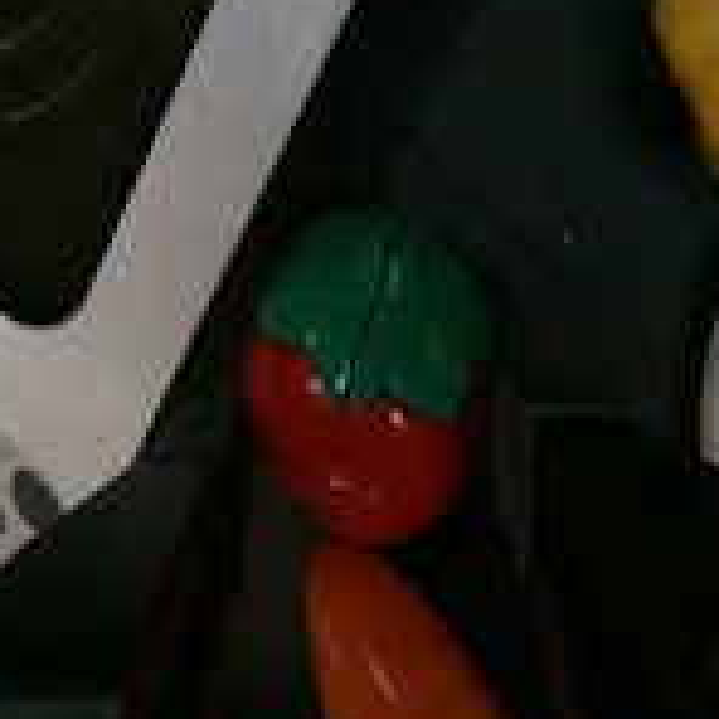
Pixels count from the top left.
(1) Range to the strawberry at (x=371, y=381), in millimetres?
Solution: The camera is 129 mm from the strawberry at (x=371, y=381).
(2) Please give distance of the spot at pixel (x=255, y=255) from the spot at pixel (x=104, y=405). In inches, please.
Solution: The distance is about 2 in.
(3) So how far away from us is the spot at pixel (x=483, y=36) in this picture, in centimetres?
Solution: Estimated at 16 cm.
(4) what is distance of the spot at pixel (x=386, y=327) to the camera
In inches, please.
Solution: 5 in or so.
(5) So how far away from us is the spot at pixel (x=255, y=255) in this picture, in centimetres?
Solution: That's 18 cm.
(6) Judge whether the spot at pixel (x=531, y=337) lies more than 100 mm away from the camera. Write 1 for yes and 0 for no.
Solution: 1
